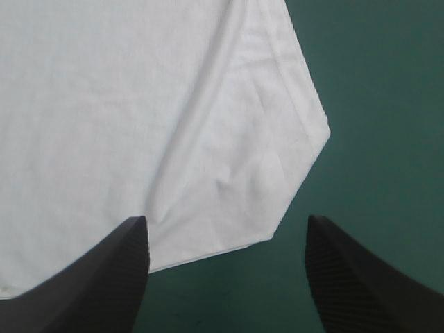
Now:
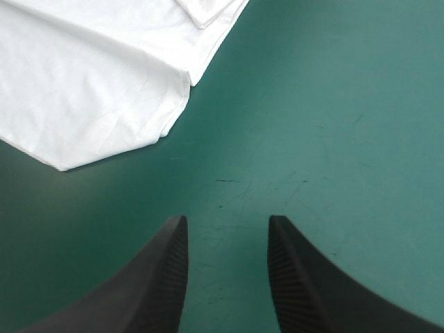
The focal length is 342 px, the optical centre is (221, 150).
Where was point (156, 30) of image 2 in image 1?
out of view
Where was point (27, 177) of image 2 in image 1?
out of view
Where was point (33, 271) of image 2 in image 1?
out of view
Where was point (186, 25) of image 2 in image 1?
out of view
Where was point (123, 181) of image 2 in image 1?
out of view
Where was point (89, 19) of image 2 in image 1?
out of view
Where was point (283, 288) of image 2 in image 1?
on the gripper
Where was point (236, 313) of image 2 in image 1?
out of view
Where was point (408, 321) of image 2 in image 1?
on the gripper
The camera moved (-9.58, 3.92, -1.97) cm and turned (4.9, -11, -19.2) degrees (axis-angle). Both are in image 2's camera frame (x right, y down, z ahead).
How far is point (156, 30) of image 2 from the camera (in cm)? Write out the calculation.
In image 1: out of view, so can't triangulate
Estimated depth ~ 38.0 cm
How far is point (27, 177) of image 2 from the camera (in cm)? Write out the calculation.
In image 1: out of view, so can't triangulate
Estimated depth ~ 35.8 cm
